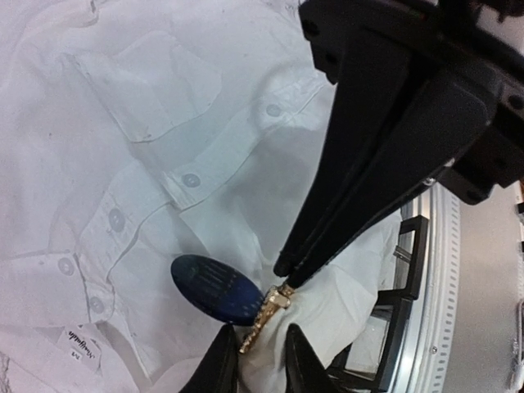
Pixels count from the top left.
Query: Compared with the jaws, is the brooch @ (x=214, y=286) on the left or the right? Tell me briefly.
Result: Measured against the claw, the brooch @ (x=214, y=286) lies left.
